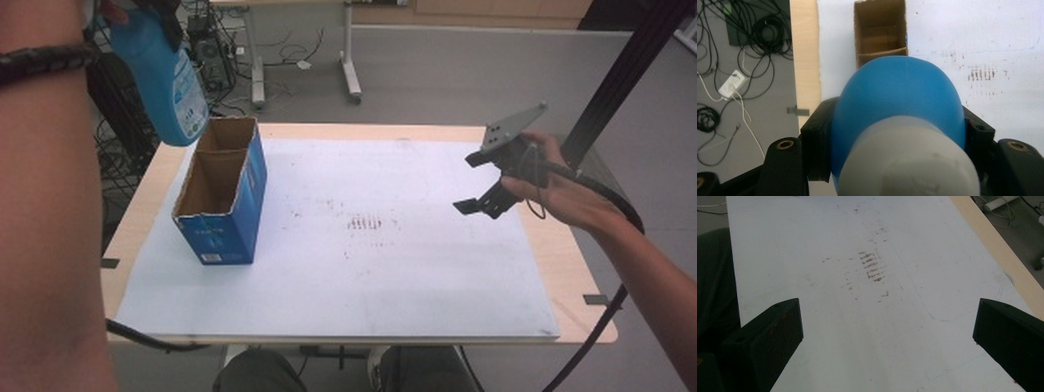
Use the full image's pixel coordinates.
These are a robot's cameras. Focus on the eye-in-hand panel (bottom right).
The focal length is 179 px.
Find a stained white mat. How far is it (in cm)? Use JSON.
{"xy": [873, 318], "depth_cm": 30.7}
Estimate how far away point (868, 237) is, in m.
0.38
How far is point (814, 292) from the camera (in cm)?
31.4
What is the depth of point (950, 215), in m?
0.43
